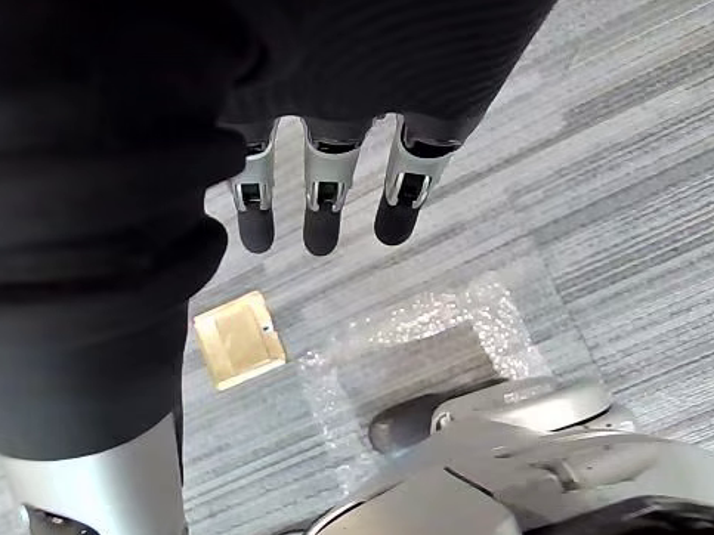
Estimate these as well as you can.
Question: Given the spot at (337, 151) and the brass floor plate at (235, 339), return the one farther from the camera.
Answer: The brass floor plate at (235, 339)

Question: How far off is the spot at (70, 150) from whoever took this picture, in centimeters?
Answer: 3.8 centimeters

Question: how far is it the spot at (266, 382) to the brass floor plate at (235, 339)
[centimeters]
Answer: 7.6 centimeters

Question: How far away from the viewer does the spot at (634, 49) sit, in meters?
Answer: 0.653 meters

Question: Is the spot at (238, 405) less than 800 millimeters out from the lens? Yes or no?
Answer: Yes

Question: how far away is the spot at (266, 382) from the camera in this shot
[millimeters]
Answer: 608 millimeters

